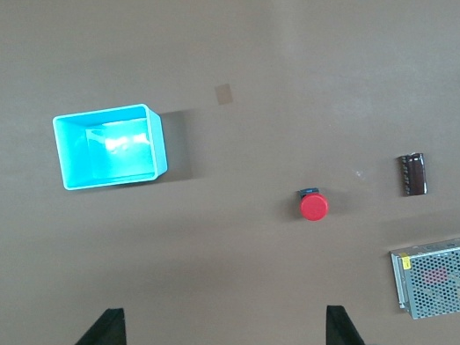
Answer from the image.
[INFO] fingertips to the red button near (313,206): 32.2 cm.
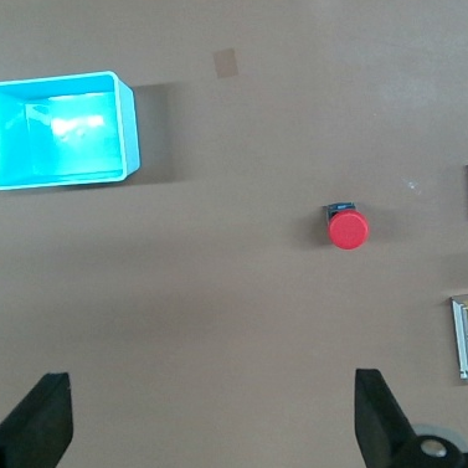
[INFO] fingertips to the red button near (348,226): 32.2 cm.
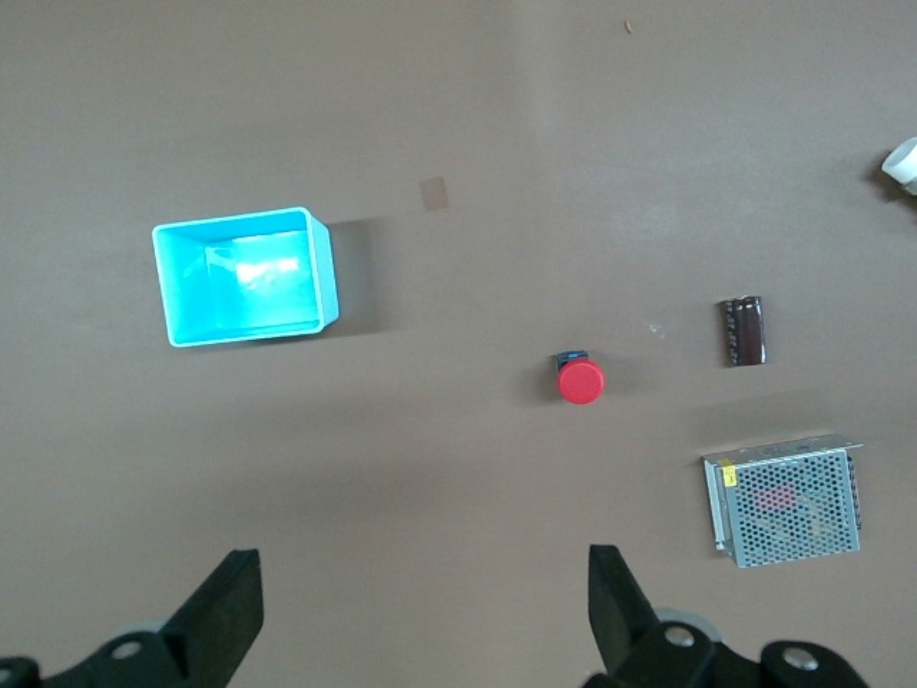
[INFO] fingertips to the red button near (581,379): 32.1 cm.
